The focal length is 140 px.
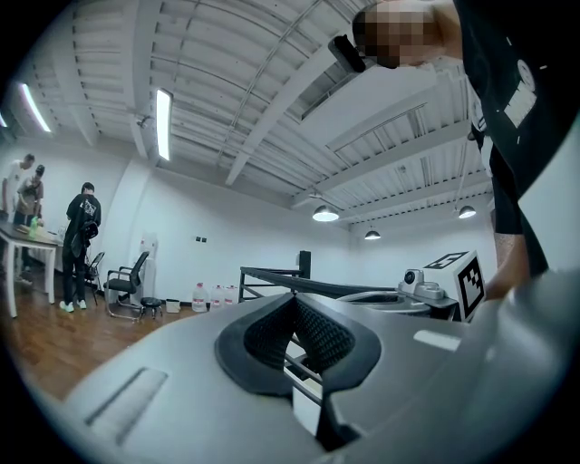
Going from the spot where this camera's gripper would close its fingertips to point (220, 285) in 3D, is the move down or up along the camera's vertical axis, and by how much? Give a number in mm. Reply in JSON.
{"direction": "down", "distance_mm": 952}

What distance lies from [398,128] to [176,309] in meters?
3.877

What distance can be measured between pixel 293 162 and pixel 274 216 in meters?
1.294

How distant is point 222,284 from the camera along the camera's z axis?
2244mm

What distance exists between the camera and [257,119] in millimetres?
1411

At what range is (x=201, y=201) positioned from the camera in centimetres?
220.0

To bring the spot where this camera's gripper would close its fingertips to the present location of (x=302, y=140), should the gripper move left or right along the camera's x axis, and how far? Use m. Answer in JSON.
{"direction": "right", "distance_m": 0.146}

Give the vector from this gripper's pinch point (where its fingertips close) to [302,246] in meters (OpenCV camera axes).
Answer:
(0.277, 0.368, 3.360)

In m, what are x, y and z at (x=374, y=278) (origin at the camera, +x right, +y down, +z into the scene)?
(2.714, 1.598, 3.907)

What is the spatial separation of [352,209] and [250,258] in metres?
2.962

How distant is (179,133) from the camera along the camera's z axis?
1458mm

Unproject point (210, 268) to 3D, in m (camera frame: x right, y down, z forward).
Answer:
(-1.420, 0.693, 2.170)

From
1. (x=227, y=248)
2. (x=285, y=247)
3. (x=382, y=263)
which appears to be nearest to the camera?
(x=227, y=248)

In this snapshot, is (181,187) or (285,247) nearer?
(181,187)

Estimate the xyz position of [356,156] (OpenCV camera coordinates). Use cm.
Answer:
(100.4, -112.7, 183.9)

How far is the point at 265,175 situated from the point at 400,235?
4166 millimetres

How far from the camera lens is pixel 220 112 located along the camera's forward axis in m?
1.272

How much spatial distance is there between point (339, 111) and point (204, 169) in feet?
7.921

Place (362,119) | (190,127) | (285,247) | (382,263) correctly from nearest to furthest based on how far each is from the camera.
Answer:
(362,119), (190,127), (285,247), (382,263)

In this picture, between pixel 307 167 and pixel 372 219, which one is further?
pixel 372 219

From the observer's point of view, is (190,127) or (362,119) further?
(190,127)

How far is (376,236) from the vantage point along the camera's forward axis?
132.17 inches

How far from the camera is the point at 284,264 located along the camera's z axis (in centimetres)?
306.2

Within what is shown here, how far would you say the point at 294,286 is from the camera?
70.3cm

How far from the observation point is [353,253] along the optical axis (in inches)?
183.97

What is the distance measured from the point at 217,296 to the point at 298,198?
258.7 cm

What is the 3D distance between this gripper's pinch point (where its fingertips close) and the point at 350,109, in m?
1.591
